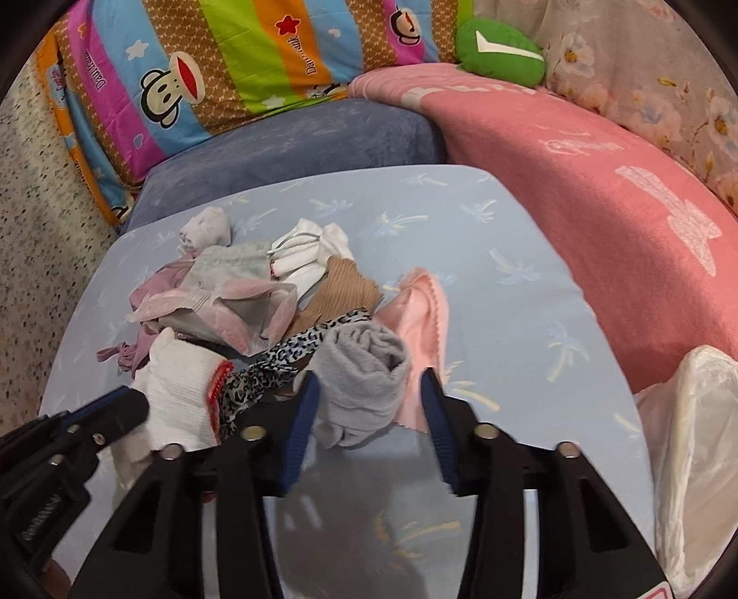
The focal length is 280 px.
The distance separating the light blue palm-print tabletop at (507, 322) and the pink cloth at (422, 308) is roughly 7.4 centimeters.
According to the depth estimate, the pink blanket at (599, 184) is 25.0 centimeters from the camera.
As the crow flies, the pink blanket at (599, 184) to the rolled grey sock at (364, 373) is 37.3 centimeters.
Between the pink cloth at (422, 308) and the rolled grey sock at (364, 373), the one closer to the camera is the rolled grey sock.
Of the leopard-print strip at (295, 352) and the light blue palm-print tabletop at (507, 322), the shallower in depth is the leopard-print strip.
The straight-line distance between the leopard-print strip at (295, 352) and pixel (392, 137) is 53.7 centimeters.
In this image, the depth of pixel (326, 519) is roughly 12.6 centimeters.
